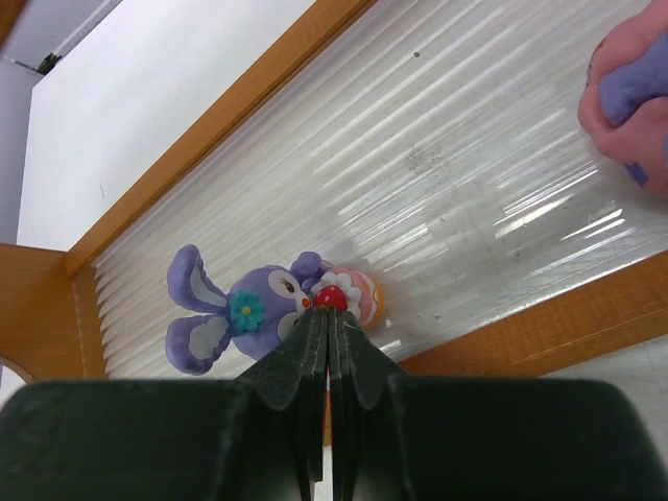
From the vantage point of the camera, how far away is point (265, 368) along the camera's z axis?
0.285 ft

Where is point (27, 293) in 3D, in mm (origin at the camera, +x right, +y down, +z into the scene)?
(-214, 31, 286)

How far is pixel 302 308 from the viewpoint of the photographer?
0.488ft

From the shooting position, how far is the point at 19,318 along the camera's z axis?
0.274 metres

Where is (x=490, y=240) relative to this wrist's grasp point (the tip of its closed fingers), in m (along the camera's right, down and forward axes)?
(0.063, -0.022, 0.006)

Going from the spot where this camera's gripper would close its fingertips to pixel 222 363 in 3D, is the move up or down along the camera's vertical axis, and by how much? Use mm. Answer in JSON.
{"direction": "down", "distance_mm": 46}

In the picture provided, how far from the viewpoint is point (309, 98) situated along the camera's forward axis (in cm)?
21.8

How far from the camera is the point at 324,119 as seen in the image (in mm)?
211

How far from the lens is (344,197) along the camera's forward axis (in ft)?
0.648

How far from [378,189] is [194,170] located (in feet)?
0.437

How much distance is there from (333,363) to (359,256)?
10.0 centimetres

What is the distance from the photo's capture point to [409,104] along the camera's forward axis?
0.184 meters

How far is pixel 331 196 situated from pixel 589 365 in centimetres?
12.7

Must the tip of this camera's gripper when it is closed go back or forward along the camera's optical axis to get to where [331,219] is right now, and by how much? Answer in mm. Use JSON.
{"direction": "forward", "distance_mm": 51}

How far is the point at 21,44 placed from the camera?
49.6 cm

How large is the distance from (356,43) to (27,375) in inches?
11.23

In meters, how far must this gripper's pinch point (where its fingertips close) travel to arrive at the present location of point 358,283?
0.019

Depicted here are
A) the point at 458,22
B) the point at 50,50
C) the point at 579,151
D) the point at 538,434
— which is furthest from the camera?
the point at 50,50

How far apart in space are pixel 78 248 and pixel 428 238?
276 mm

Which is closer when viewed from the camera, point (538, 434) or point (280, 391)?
point (538, 434)

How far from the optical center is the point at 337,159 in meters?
0.204

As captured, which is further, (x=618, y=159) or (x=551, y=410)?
(x=618, y=159)

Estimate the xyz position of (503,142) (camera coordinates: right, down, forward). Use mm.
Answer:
(66, -41, 157)

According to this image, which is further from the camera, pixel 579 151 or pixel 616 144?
pixel 579 151

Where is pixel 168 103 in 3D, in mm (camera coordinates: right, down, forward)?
(-123, -109, 307)

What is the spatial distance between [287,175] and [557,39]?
0.441ft

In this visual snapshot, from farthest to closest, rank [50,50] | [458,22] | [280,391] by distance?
[50,50] → [458,22] → [280,391]
